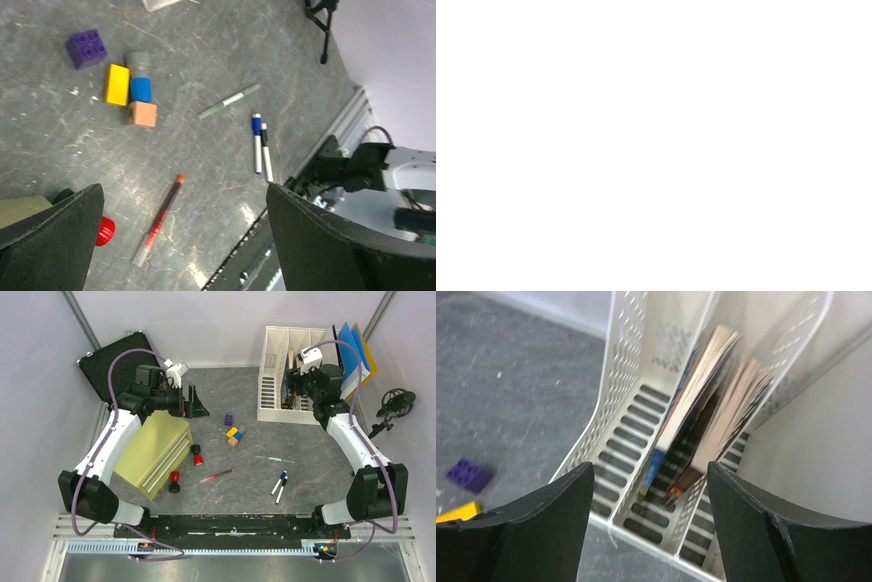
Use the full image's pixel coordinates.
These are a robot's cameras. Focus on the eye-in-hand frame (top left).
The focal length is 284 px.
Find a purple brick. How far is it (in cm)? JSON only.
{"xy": [86, 49], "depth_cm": 32.1}
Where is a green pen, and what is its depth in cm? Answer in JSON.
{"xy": [229, 102], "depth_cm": 48.3}
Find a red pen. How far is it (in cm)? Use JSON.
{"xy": [160, 218], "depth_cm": 40.7}
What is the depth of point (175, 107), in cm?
43.0
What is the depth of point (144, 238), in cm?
39.7
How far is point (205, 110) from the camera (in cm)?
46.2
